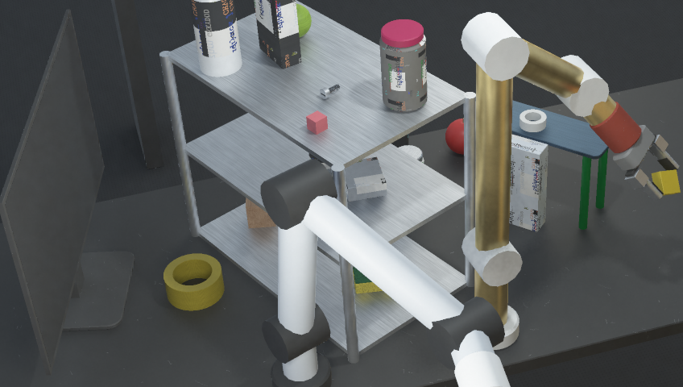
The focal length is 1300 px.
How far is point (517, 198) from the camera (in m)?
2.56
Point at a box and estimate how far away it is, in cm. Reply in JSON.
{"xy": [365, 180], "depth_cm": 234.2}
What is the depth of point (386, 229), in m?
2.28
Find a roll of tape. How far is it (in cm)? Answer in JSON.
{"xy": [195, 293], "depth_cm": 244.0}
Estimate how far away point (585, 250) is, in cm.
253.1
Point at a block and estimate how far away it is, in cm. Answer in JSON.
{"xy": [316, 122], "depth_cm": 214.1}
